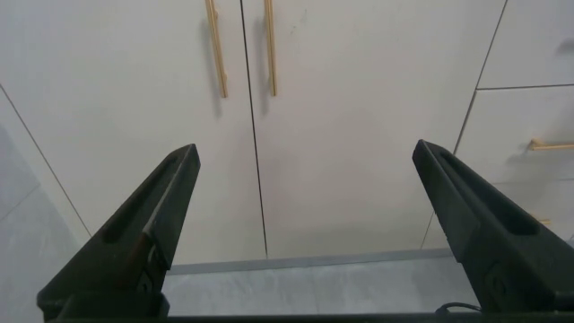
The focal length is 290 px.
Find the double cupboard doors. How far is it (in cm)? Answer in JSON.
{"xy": [359, 135], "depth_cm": 55.6}
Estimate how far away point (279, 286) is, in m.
0.79
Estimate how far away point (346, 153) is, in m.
0.58
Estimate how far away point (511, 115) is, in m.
0.56
